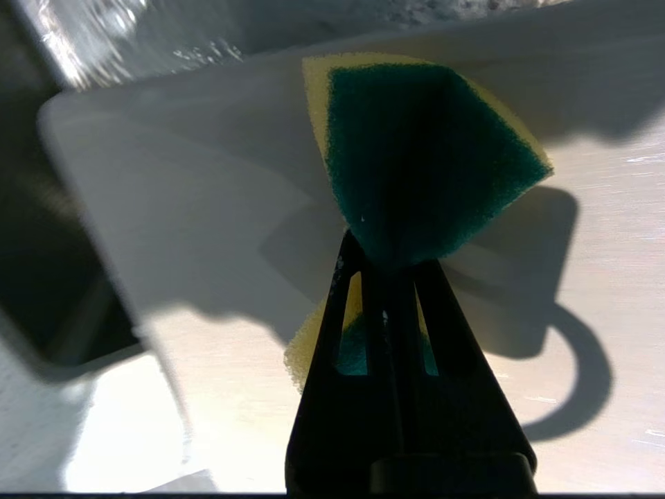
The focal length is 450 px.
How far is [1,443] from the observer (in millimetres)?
264

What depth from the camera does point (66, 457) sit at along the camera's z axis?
0.28 metres

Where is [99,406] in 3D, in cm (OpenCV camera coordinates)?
(-13.7, 9.2, 26.4)

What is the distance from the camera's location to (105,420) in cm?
26.9

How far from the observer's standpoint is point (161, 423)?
27.6cm

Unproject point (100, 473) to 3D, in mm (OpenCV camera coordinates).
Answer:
(-147, 142, 285)

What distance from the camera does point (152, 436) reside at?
0.916 ft

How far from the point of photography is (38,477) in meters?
0.28

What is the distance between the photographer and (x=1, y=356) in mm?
241

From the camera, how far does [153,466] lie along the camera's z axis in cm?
28.9

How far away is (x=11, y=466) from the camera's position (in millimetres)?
273

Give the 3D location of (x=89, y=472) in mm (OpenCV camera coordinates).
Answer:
(-153, 141, 284)
